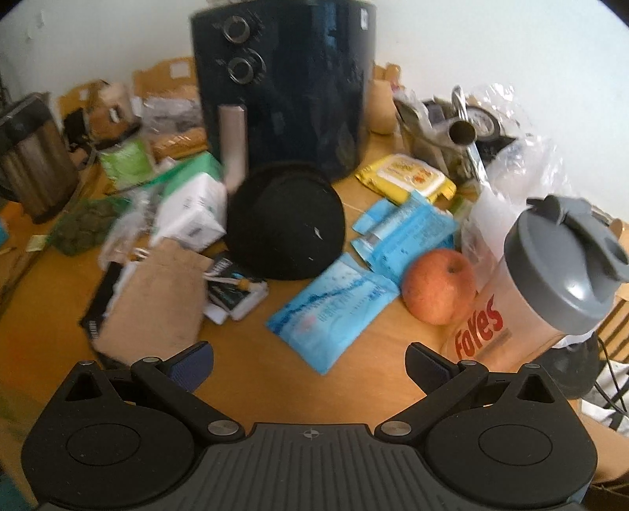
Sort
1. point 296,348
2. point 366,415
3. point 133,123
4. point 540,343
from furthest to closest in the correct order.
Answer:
point 133,123 > point 296,348 > point 366,415 > point 540,343

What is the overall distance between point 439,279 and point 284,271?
16.2 cm

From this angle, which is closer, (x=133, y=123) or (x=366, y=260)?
(x=366, y=260)

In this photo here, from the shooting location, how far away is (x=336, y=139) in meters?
0.376

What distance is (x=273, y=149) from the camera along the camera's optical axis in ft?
1.185

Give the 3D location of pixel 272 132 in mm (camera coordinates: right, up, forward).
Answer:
(-49, 178, 343)

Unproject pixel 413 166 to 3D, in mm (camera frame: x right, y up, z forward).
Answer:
(152, 159, 401)

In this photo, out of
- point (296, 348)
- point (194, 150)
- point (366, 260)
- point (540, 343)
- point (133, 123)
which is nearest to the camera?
point (540, 343)

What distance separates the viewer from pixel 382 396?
0.252 meters

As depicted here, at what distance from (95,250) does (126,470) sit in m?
0.452

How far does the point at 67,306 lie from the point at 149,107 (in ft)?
1.455

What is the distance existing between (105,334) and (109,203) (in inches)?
10.42

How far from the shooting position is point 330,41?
261mm

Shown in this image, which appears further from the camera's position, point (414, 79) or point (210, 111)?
point (414, 79)

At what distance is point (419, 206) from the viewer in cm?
34.9

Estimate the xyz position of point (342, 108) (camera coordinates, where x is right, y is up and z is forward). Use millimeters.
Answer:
(41, 215, 342)

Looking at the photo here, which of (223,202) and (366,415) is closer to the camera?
(366,415)

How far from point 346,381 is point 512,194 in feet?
0.978

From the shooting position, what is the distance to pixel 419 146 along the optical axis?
39.4cm

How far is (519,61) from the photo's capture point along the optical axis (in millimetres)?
390

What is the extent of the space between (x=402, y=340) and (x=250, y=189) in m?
0.227

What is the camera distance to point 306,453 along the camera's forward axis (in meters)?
0.047

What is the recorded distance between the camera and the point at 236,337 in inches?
11.43
